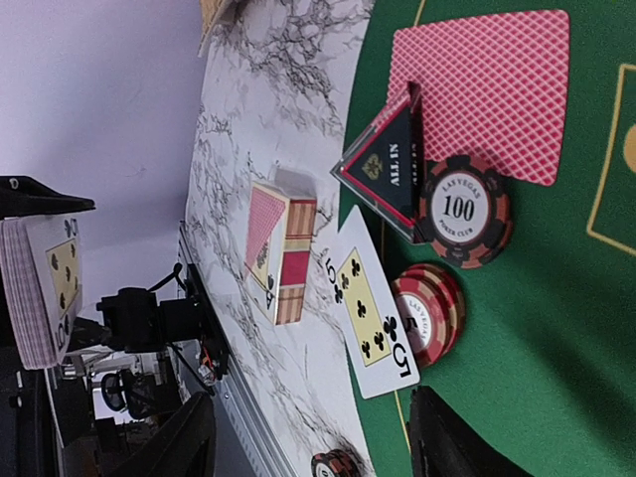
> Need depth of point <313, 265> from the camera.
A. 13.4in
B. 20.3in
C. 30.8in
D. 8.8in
D
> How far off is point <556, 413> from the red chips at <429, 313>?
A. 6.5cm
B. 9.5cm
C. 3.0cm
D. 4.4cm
A
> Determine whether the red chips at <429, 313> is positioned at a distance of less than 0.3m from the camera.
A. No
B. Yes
B
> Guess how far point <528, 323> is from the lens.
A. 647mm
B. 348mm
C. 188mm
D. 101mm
D
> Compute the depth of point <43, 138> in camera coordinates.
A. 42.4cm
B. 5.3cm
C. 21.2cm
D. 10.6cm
A
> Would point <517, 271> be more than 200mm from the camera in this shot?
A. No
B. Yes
A
